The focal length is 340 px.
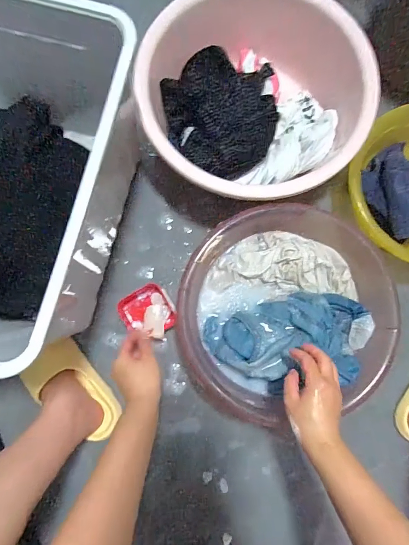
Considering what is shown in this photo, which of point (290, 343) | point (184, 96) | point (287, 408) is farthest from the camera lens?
point (184, 96)

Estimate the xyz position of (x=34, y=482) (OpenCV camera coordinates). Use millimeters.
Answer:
(-223, 275, 448)

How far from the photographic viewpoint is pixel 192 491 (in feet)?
1.988

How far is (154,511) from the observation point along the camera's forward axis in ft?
1.900

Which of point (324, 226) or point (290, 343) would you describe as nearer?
point (290, 343)

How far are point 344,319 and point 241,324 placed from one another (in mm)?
179

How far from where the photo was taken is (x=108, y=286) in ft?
2.145

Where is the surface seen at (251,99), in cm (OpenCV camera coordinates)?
(8.4, -30.7, 60.7)

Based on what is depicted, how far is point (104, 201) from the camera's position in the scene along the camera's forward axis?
2.094 feet

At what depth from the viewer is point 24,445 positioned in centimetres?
46.5

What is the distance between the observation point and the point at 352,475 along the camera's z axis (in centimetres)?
39.1

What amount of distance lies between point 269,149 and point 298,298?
0.277 meters

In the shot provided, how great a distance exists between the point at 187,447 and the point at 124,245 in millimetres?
394

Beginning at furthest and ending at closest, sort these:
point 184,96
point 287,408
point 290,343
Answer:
point 184,96 → point 290,343 → point 287,408

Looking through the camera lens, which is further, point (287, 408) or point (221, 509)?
point (221, 509)

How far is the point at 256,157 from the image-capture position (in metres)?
0.633

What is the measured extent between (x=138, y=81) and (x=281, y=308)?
1.455ft

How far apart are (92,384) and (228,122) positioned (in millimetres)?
538

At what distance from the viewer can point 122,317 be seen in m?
0.640

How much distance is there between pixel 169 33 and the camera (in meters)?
0.865

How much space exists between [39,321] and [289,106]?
0.555 meters

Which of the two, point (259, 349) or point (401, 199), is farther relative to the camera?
point (401, 199)

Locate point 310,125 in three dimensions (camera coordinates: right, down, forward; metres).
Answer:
(0.197, -0.273, 0.634)
